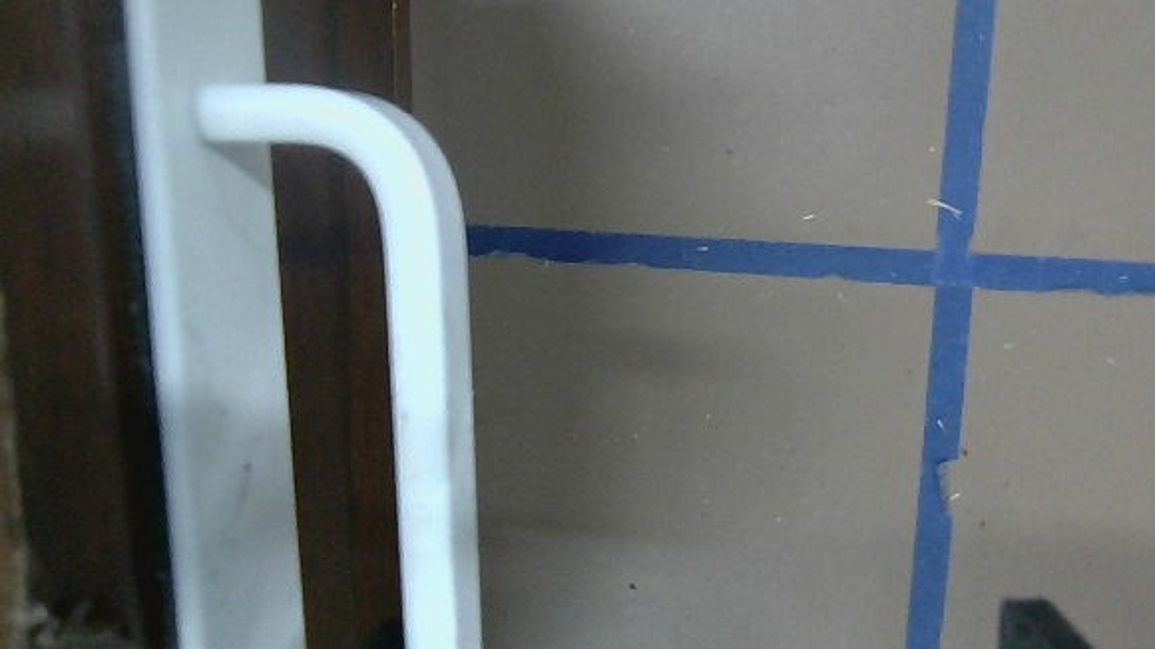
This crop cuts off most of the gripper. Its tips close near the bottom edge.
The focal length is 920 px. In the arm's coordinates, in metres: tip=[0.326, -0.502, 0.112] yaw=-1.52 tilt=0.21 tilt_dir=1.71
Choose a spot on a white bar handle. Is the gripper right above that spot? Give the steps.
White bar handle: at (427, 407)
Where the gripper would land: (764, 439)
Offset right in the image ≈ -0.037 m
Offset up in the image ≈ 0.046 m
Image right, in the arm's axes = (cos(yaw), sin(yaw)) = (cos(-1.52), sin(-1.52)) = (0.051, -0.999)
Image up, in the arm's axes = (-sin(yaw), cos(yaw)) = (0.999, 0.051)
Move = offset right · image right + offset up · image up = -0.037 · (0.051, -0.999) + 0.046 · (0.999, 0.051) = (0.044, 0.039) m
Target = tip + move = (0.326, -0.502) + (0.044, 0.039) = (0.370, -0.463) m
Distance to move = √(0.044² + 0.039²) = 0.059 m
Lined up (within 0.02 m)? 0.059 ≥ 0.02, so no
